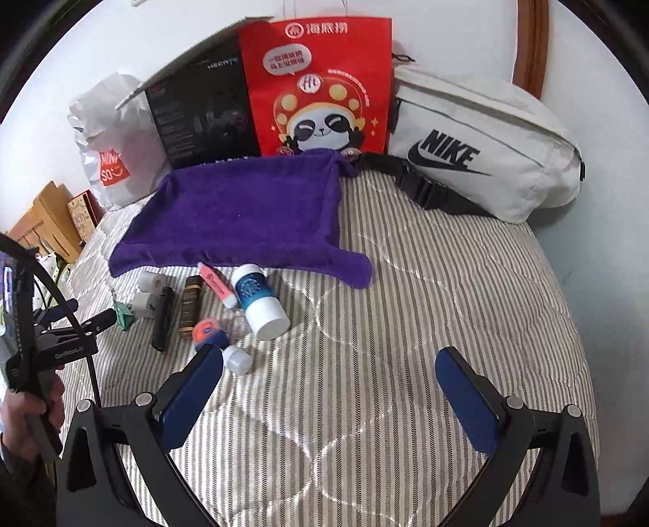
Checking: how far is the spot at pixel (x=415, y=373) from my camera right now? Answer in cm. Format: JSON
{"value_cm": 20.8}

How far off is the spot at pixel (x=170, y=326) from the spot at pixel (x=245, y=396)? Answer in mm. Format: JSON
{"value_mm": 130}

